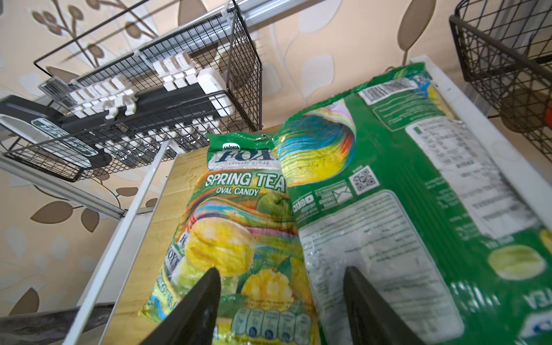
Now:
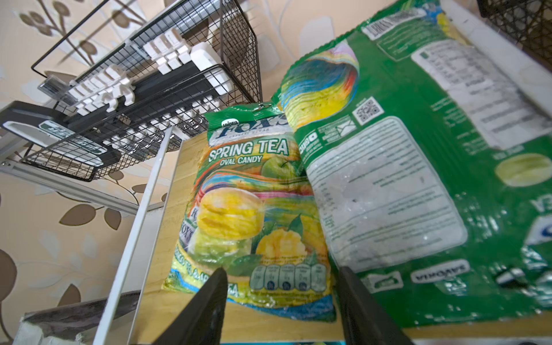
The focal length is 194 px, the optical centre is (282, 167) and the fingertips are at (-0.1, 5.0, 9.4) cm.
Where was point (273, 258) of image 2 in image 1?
[258, 301]
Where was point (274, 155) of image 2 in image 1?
[271, 190]
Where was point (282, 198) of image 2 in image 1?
[274, 236]
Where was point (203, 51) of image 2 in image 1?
[210, 76]
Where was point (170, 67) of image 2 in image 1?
[176, 86]
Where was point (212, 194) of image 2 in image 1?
[204, 223]
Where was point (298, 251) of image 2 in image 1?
[285, 296]
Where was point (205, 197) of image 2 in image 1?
[196, 224]
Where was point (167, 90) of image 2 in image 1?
[170, 107]
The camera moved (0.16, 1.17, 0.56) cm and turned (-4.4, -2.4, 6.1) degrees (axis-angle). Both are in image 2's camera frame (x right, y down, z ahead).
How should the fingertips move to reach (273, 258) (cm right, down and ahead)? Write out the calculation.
Same point in image 1: (258, 301)
Lens distortion: small, but non-square pixels can throw off triangulation
Depth ≈ 10.2 cm
Right of the camera ≈ -0.5 cm
Down from the camera ≈ 4.5 cm
From the fingertips = (right, down, depth) - fingertips = (-0.5, 4.5, 10.2) - (-0.1, 5.0, 9.4) = (-0.4, -0.5, 0.8) cm
Between the fingers? maybe
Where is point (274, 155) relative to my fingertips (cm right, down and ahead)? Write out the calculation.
Same point in image 1: (271, 190)
Lens distortion: small, but non-square pixels can throw off triangulation
Depth ≈ 13.5 cm
Right of the camera = (x - centre x) × depth / focal length = (274 - 282) × 13.5 / 194 = -0.6 cm
Down from the camera = (y - centre y) × depth / focal length = (155 - 167) × 13.5 / 194 = -0.8 cm
From the fingertips = (right, down, depth) - fingertips = (-0.6, -0.8, 13.5) - (-0.1, 5.0, 9.4) = (-0.5, -5.8, 4.1) cm
Between the fingers? no
